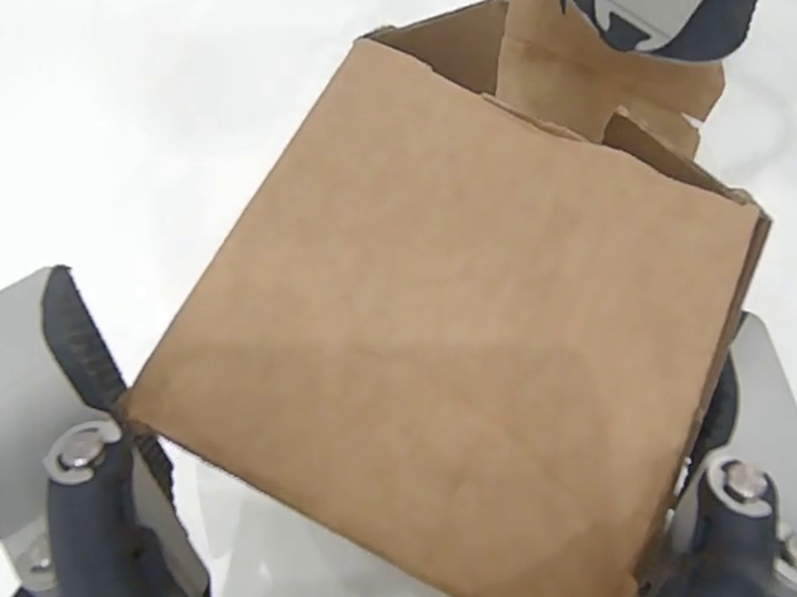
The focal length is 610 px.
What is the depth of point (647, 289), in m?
0.10
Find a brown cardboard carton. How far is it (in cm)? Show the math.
Pixel: (455, 334)
Edge pixels: (265, 181), (697, 420)
Apparent size = sqrt((697 - 265)^2 + (420 - 181)^2) = 494 px
Physical size: about 8.2 cm
Distance = focal length * physical size / apparent size = 610 * 8.2 / 494 = 10.1 cm
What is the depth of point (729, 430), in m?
0.09
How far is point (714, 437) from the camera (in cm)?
9.3
